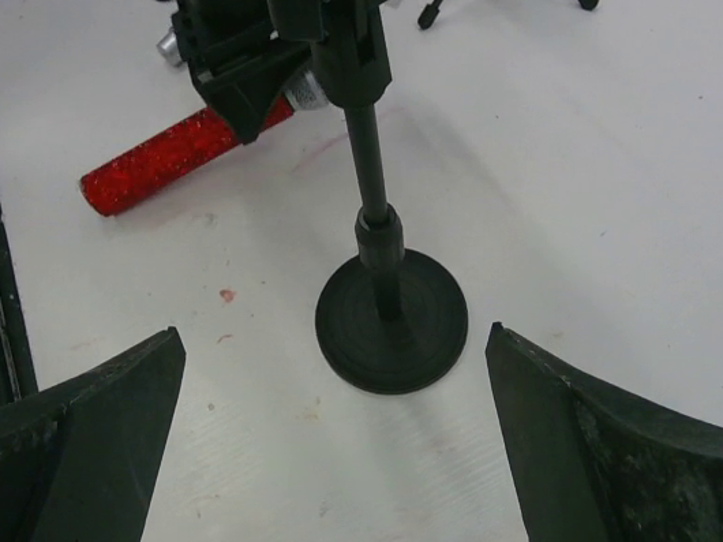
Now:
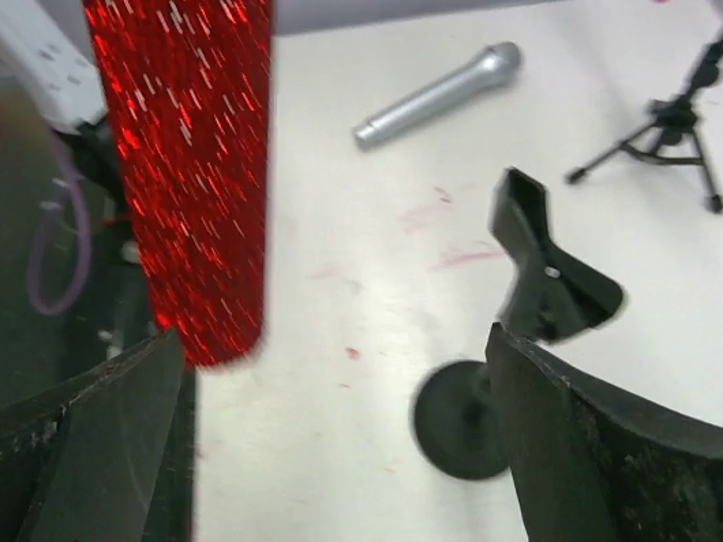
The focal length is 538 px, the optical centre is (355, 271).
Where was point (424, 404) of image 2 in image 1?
[329, 322]
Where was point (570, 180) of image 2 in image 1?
[422, 25]
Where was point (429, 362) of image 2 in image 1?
[317, 275]
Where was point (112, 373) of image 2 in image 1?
on the gripper
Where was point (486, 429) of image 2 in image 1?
[410, 323]
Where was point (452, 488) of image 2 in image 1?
[391, 408]
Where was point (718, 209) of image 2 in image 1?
[589, 3]
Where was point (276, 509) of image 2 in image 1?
[180, 519]
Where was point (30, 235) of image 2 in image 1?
out of view
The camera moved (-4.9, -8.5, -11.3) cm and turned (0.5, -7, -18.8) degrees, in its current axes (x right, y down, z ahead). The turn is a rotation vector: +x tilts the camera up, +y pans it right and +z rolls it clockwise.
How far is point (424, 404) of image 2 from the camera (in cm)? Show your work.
Match in image 1: (329, 322)
Lens distortion: small
With the camera's turn undone = (329, 322) rotated by (-0.5, 7, 18.8) degrees = (378, 326)
Parallax in y = 326 - 404 = -78 px
Pixels from centre = 326 - 271 = 55 px
Depth = (focal length · move down - pixels from centre · move ahead) / parallax = (538 · (-8.5) - 55 · (-11.3)) / (-78) = (-4573 - (-621.5)) / (-78) = -3951.5 / (-78) = 50.7 cm
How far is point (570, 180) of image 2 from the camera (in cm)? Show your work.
Match in image 1: (422, 25)
Lens distortion: small
With the camera's turn undone = (422, 25) rotated by (-0.5, 7, 18.8) degrees = (567, 69)
Parallax in y = 69 - 180 = -111 px
Pixels from centre = 69 - 271 = -202 px
Depth = (focal length · move down - pixels from centre · move ahead) / parallax = (538 · (-8.5) - (-202) · (-11.3)) / (-111) = (-4573 - 2282.6) / (-111) = -6855.6 / (-111) = 61.8 cm
